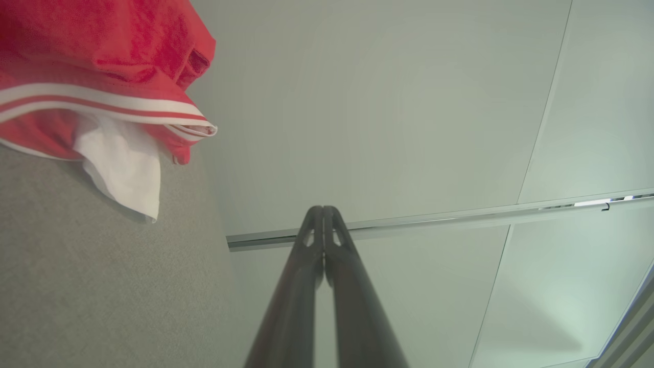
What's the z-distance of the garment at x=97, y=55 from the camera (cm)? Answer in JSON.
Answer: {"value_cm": 11.1}
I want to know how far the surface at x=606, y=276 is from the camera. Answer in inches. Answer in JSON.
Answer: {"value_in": 42.5}
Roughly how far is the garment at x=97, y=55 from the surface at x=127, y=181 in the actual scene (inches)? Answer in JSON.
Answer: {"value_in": 4.4}
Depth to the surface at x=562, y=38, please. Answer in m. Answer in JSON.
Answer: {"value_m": 0.631}
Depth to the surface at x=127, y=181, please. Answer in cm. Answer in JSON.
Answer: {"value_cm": 19.5}
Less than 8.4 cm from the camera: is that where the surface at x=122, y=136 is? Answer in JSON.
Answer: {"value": false}
